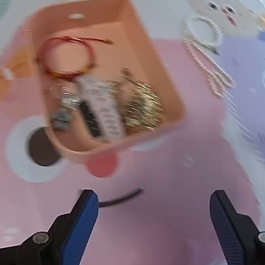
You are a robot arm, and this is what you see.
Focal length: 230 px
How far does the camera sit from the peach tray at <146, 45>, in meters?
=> Roughly 0.246 meters from the viewpoint.
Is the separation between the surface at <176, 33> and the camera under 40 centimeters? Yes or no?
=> yes
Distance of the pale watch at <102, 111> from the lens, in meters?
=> Its depth is about 0.186 meters.
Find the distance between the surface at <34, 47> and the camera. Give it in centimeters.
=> It's roughly 23.2 centimeters from the lens.
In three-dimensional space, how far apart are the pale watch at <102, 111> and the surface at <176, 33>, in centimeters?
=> It comes to 20.7 centimeters.
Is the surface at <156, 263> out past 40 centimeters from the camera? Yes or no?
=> no
